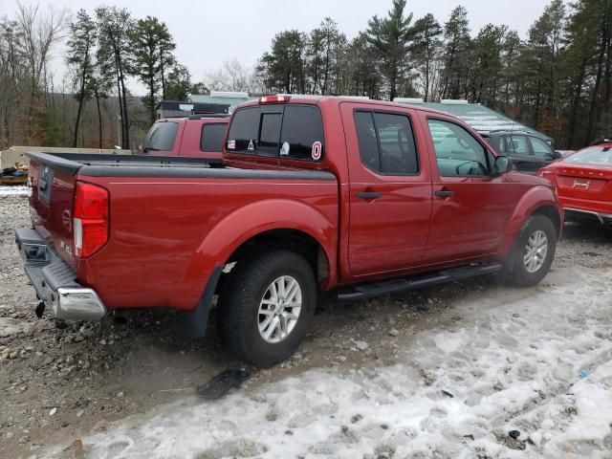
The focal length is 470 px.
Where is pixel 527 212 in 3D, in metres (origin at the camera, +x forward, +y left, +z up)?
(4.96, -2.35, 0.18)

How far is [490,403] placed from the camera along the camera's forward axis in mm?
2943

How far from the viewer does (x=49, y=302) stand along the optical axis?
2.64 metres

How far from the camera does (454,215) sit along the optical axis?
4.24 m

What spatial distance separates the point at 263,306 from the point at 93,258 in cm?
118

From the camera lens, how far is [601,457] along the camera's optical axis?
2.48 m

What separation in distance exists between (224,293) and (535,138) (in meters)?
10.5

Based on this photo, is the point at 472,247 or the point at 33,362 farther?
the point at 472,247

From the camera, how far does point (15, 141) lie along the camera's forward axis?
127 feet

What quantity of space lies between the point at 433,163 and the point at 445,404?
203 centimetres

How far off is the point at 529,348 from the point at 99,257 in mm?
3235

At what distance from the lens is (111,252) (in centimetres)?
251

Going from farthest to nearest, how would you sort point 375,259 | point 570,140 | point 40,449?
point 570,140 → point 375,259 → point 40,449

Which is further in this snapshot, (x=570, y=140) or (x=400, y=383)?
(x=570, y=140)

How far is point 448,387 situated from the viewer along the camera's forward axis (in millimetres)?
3115

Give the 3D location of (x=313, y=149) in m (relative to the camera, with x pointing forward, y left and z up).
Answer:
(3.55, -0.05, 0.61)

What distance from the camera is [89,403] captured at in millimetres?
2855

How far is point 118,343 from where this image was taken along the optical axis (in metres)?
3.56

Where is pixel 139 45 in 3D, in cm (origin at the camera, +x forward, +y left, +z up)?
(4181, 1493, 1647)

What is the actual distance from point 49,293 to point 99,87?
46542 mm

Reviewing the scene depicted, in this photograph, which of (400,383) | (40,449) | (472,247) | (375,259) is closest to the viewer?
(40,449)

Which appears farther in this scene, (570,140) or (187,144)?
(570,140)

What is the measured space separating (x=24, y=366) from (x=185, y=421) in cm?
137
